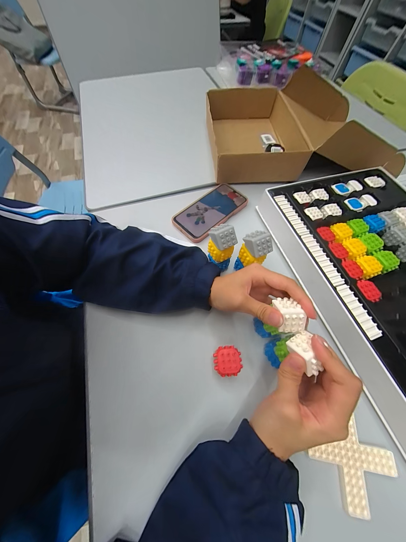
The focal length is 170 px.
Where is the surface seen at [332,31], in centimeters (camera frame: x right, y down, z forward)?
(99.9, -184.9, 135.1)

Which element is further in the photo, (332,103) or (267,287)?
(332,103)

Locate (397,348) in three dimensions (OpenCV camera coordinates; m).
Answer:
(0.255, 0.102, 0.229)

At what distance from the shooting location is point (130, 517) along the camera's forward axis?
19.3 cm

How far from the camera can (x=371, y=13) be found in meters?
1.132

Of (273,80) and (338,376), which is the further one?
(273,80)

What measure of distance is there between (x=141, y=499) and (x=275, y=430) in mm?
179

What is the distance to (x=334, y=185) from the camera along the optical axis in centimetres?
36.8

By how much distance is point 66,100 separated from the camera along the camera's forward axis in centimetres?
182.6

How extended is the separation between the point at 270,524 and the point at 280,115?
2.611 feet

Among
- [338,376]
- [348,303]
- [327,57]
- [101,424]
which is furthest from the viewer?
[327,57]

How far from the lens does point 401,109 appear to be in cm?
66.3

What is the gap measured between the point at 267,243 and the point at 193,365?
0.682 ft

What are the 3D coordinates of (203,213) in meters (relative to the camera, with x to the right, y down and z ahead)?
(0.001, -0.123, 0.376)

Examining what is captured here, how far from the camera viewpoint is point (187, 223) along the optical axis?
0.363 m

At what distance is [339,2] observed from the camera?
124.2cm

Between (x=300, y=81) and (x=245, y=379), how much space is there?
0.710 m

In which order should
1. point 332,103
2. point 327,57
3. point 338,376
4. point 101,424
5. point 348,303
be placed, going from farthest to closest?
point 327,57
point 332,103
point 348,303
point 101,424
point 338,376

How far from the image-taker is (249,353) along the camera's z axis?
0.270 metres

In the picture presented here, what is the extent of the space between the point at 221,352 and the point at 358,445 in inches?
7.86

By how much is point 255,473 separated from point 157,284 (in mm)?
224

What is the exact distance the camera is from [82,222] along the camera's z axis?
0.263 metres

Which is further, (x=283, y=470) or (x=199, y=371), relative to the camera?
(x=199, y=371)
